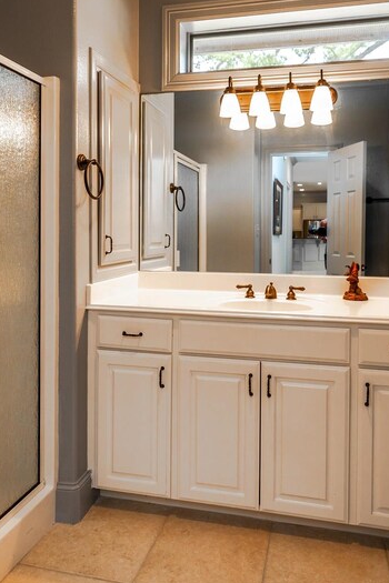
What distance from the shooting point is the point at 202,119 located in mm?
2509

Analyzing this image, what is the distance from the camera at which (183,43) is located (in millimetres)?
2465

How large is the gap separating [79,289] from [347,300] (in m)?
1.23

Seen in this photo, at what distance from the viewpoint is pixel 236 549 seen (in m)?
2.00

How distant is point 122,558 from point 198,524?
35 cm

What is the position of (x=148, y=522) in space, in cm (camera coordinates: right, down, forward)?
(-18, 95, 218)

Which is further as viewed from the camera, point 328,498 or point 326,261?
point 326,261

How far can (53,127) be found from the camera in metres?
1.97

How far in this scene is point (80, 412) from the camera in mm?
2193

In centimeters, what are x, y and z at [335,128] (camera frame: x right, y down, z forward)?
(71, -83, 231)

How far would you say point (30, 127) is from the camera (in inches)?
74.8

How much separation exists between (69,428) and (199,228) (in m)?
1.15

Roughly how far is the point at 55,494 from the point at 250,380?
0.96 meters

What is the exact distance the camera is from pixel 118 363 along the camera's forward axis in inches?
85.4

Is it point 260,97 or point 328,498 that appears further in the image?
point 260,97

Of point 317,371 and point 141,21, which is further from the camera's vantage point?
point 141,21

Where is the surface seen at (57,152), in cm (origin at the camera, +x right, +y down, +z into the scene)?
(-57, -59, 199)

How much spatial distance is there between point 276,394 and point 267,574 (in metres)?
0.61

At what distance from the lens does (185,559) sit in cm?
194

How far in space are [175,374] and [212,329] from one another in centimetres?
26

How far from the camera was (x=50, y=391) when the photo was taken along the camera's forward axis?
2.12m
